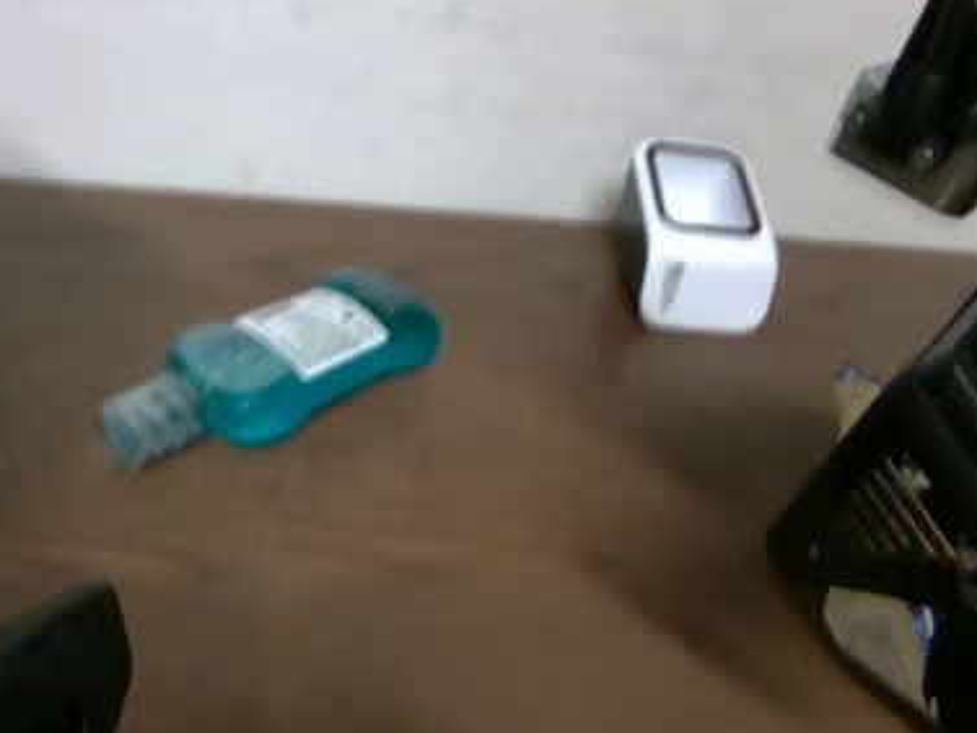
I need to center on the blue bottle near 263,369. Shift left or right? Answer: left
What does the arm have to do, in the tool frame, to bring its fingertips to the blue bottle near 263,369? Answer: left by 12.5 cm, down by 11.8 cm, forward by 28.1 cm
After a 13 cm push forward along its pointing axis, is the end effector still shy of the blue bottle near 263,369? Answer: yep
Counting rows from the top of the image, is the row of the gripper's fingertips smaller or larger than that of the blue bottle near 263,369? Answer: larger
